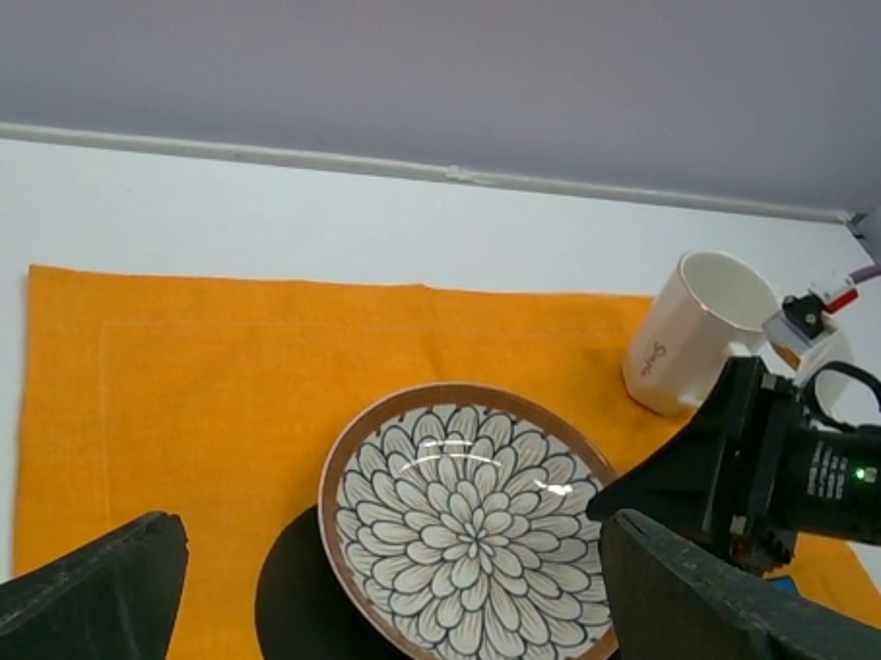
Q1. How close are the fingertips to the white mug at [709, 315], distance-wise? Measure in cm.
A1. 42.7

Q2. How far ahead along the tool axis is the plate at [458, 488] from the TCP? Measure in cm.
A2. 20.7

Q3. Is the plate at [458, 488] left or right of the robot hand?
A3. right

